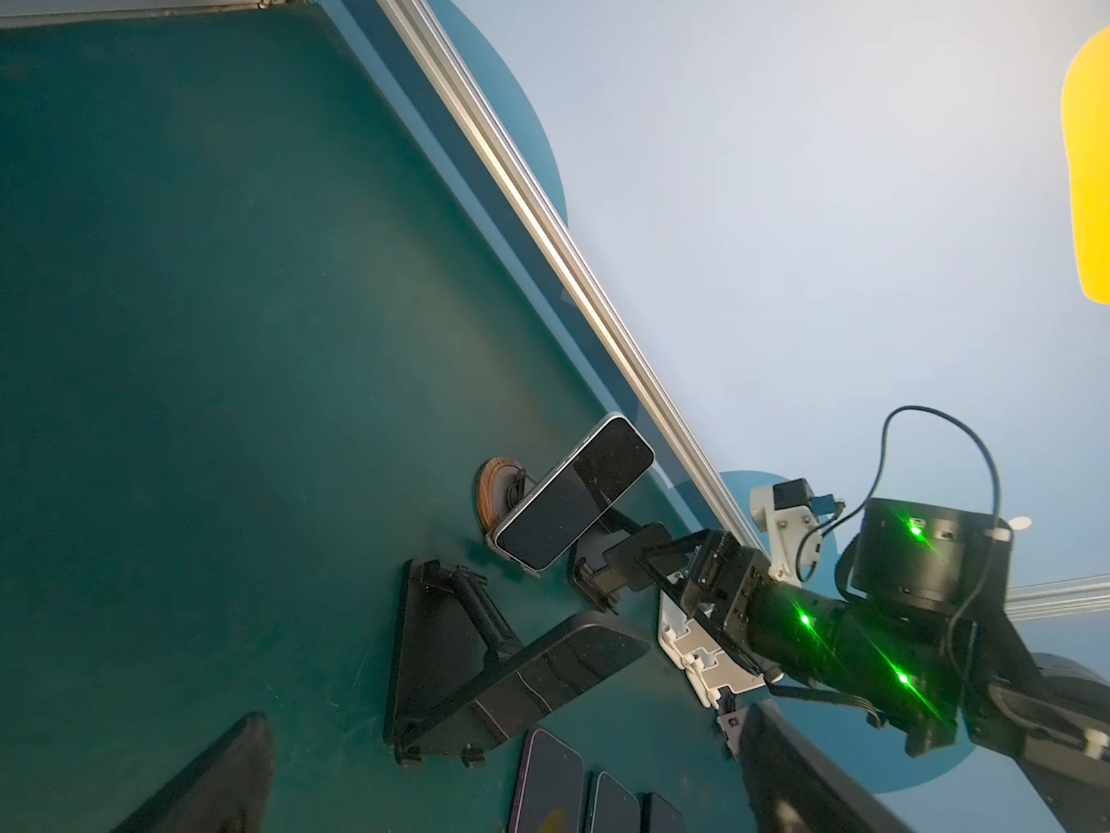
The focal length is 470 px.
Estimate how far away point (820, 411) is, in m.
0.607
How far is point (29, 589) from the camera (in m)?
0.186
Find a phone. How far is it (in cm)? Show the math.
Position in the image: (576, 493)
Edges: (510, 559), (637, 431)
Span in pixels = √((637 − 510)² + (559 − 431)²) = 180 px
True span ≈ 14.5 cm
Depth = focal length × true span ÷ span in pixels = 470 × 14.5 ÷ 180 = 37.9 cm
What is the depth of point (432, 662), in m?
0.313
